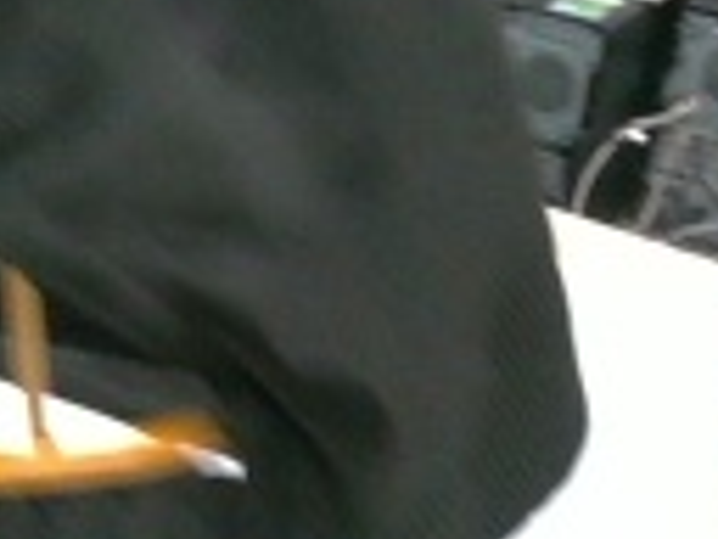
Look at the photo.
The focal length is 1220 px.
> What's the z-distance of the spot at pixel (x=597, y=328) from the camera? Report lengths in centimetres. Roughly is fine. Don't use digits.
fifty centimetres
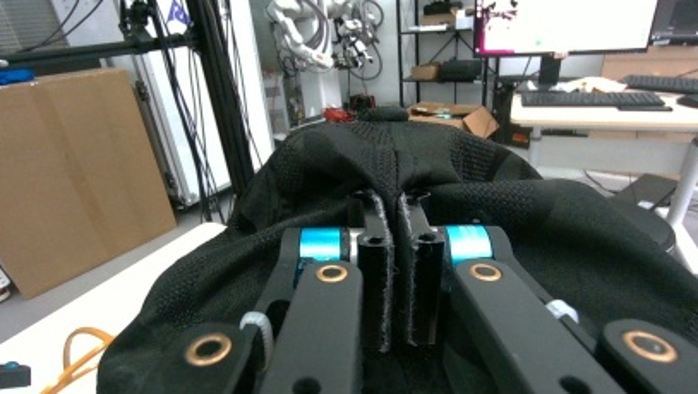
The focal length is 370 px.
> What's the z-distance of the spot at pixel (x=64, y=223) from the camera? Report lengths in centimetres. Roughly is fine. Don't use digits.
one hundred sixty centimetres
